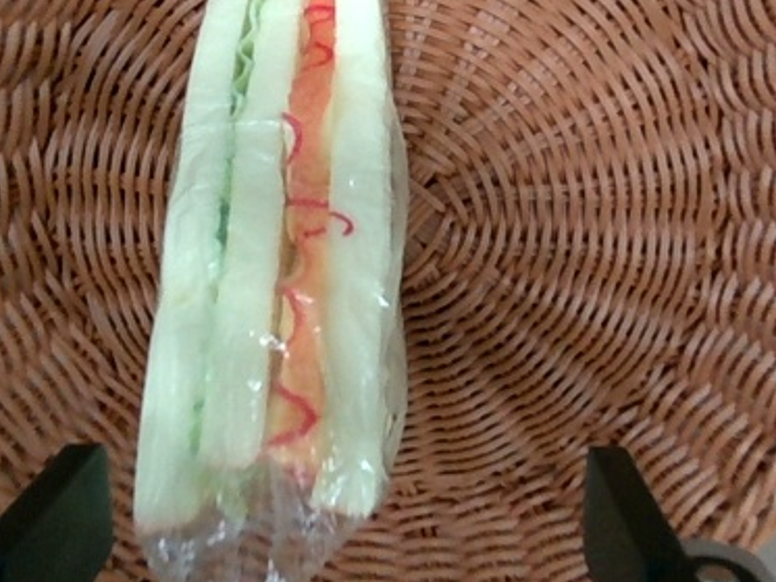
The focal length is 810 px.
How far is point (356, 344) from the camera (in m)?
0.168
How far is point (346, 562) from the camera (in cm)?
27.6
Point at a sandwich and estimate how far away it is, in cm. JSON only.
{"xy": [279, 252], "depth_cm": 17.5}
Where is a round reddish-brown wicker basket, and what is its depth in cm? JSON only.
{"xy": [639, 167], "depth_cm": 25.4}
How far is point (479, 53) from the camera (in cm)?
24.6
